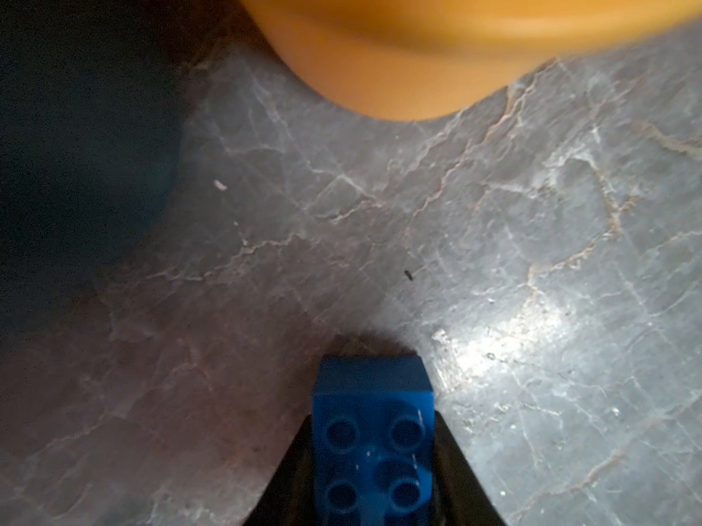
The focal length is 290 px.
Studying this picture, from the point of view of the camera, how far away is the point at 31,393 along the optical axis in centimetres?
10.1

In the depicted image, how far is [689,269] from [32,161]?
19.7 centimetres

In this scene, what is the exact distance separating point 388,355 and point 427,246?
35mm

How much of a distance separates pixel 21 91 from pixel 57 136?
0.042 ft

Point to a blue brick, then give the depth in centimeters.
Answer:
(373, 437), 7.5 centimeters

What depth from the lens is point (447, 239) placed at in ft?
0.293

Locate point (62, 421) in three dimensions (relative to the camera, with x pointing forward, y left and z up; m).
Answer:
(0.102, 0.092, -0.047)

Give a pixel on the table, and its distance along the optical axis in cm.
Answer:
(546, 273), 9.0 cm

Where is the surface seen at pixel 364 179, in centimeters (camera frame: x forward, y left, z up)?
(8.8, -0.4, 2.3)

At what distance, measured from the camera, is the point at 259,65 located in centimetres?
8.4

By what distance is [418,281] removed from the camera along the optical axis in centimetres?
9.1

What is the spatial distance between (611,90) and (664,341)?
78 millimetres

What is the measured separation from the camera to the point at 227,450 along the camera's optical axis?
0.333 ft

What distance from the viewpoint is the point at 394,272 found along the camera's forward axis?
91 mm

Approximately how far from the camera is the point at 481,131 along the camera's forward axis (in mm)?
84

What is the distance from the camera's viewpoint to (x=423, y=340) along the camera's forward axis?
94mm
